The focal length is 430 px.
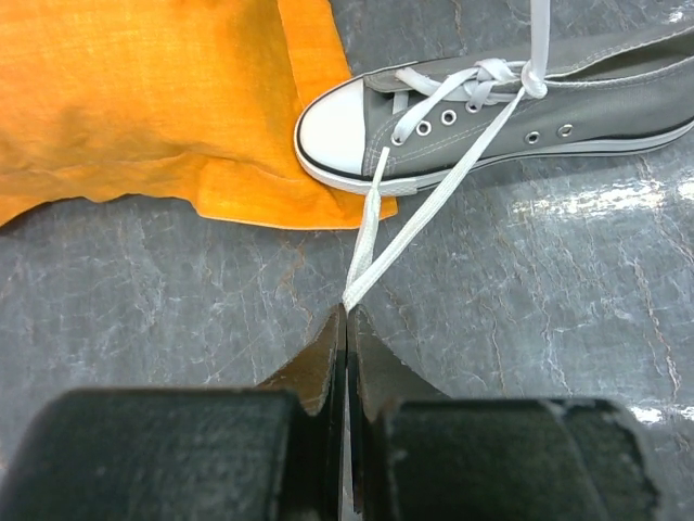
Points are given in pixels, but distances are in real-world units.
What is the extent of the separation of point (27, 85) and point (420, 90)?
0.248 metres

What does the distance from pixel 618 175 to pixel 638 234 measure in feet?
0.129

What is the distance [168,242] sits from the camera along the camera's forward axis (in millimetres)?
365

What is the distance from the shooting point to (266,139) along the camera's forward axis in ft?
0.912

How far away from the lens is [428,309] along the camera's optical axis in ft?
0.948

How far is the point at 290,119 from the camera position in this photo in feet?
0.996

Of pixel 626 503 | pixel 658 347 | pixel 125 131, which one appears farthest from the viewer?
pixel 125 131

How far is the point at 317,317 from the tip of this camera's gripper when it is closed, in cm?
16.7

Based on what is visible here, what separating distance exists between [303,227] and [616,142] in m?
0.203

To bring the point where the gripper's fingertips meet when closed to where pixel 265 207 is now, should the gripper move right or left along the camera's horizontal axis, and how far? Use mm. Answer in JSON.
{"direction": "left", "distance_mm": 62}

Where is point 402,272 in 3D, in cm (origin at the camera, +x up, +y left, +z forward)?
(-0.8, -3.5, 29.8)

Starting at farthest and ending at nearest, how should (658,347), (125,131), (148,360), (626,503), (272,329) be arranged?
(148,360) → (272,329) → (125,131) → (658,347) → (626,503)

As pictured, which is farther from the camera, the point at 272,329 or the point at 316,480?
the point at 272,329

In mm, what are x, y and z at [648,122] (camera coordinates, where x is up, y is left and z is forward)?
(76, -160, 227)

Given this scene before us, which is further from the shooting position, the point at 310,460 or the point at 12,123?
the point at 12,123

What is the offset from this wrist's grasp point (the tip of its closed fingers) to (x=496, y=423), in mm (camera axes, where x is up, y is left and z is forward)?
(6, -13, -116)

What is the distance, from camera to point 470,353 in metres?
0.277

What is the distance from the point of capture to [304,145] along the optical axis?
29.0 cm

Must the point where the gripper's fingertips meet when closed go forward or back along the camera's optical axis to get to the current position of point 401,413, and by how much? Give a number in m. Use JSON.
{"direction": "back", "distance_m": 0.116}

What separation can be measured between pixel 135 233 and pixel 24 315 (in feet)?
0.482

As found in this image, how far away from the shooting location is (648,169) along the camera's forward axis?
260 mm

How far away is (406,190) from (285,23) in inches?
6.36

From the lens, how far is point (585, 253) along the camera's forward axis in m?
0.264

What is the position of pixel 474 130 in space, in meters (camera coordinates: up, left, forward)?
(0.078, -0.072, 0.252)

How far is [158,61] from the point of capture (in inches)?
9.90

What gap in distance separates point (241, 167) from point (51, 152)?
0.147 meters
